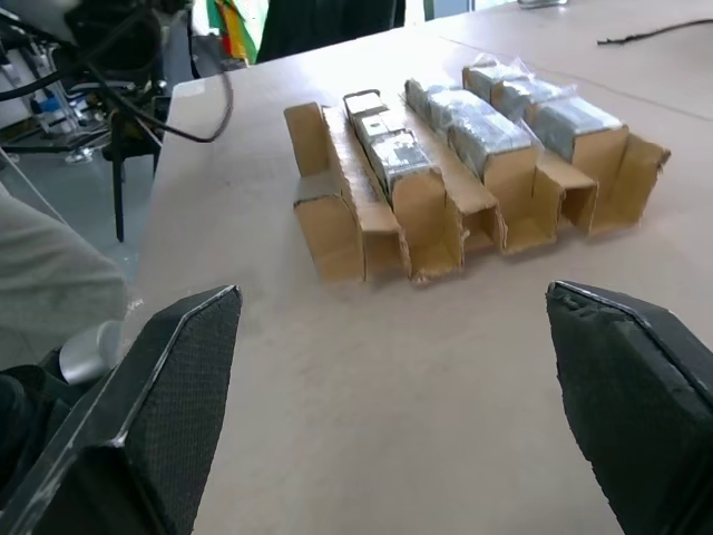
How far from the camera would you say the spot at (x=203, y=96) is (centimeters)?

about 56.9 cm

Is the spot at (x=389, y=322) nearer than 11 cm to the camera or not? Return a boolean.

false

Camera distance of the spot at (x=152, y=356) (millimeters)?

about 65 mm

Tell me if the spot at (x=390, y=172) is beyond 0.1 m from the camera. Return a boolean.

true

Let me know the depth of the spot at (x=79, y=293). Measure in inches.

about 29.7 in

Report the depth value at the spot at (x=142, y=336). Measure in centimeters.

about 7.0 cm

